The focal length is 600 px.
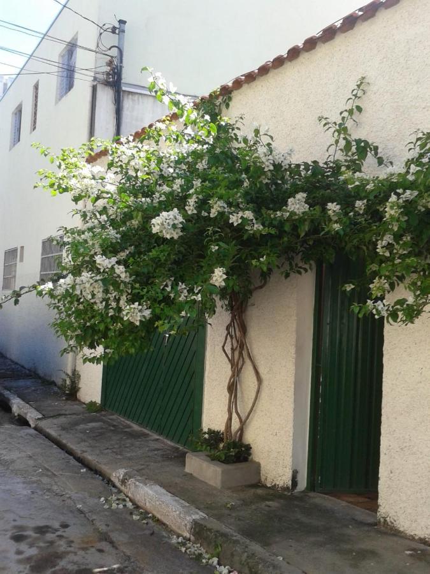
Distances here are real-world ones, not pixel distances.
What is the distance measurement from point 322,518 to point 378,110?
323cm

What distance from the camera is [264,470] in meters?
5.59

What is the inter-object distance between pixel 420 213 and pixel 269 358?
2.38 meters

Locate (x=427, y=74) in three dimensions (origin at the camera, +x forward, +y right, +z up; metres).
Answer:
(4.35, 1.54, 1.54)

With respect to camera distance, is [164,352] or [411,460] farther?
[164,352]

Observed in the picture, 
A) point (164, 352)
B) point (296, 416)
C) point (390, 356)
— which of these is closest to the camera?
point (390, 356)

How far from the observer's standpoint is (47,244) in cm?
1203

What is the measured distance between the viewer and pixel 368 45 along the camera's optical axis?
4891 mm

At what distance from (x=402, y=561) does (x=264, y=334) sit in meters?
2.42

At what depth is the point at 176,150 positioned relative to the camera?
5.39 meters

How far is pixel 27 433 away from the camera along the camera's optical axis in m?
7.96

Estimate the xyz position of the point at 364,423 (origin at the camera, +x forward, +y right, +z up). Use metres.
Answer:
(5.38, 1.34, -1.23)

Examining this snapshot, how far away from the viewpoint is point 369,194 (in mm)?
3811

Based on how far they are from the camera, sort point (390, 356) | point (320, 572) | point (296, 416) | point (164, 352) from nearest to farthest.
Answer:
point (320, 572) < point (390, 356) < point (296, 416) < point (164, 352)

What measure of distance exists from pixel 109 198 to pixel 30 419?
4674 millimetres

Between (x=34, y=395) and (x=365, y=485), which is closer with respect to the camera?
(x=365, y=485)

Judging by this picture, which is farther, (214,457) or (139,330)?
(214,457)

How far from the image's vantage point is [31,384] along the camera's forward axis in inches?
454

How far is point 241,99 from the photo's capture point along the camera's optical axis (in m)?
6.33

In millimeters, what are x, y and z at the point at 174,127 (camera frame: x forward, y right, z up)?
(5879, -400, 1560)

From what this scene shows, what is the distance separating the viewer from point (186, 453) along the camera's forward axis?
6.49 meters

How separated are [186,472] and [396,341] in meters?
2.63

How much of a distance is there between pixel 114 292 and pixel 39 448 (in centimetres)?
357
